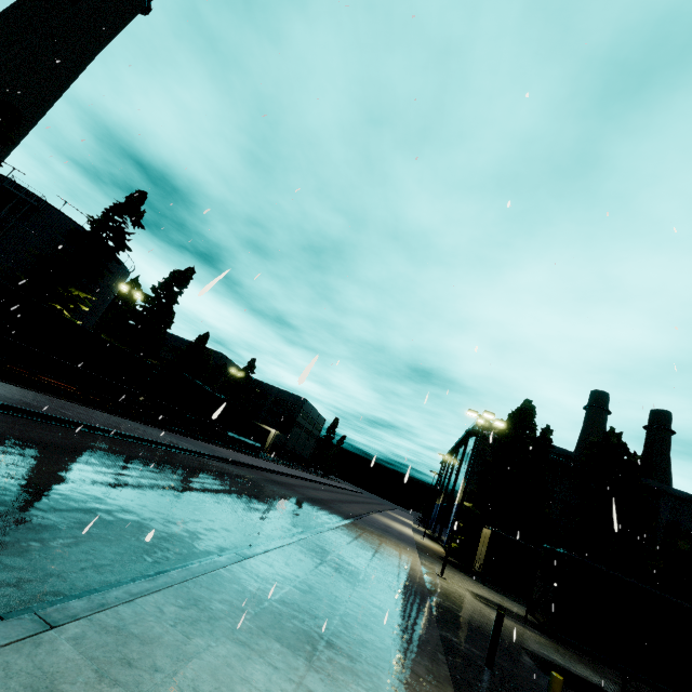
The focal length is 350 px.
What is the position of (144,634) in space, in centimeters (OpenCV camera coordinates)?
(-253, 362, 434)

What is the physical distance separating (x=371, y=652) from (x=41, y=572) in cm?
575

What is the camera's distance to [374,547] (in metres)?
18.5

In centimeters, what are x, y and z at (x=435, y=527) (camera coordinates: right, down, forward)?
(1499, 3042, 5812)

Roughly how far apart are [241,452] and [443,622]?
38.6m

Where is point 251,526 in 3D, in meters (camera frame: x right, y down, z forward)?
(-3.51, 6.67, 12.82)

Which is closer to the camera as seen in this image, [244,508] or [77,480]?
[77,480]

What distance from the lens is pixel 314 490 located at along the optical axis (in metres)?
41.3

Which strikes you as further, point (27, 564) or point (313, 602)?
point (313, 602)

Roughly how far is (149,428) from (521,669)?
25.5 m

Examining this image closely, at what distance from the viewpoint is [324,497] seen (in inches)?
1490

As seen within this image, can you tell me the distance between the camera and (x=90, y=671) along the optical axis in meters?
3.47

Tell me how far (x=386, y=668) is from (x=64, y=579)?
18.2 ft

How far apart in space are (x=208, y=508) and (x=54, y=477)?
5.05 metres

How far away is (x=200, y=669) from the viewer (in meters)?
4.18

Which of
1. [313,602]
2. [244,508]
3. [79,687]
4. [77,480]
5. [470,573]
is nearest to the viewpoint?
[79,687]

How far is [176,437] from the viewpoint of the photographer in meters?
28.3

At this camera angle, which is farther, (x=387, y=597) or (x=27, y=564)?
(x=387, y=597)

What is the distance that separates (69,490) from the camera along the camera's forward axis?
8516 millimetres

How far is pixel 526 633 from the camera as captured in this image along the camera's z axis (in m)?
15.4

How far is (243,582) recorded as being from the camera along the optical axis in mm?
7109

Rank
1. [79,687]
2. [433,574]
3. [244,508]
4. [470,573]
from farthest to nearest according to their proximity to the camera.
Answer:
[470,573] > [433,574] > [244,508] > [79,687]

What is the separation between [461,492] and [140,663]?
4367 cm
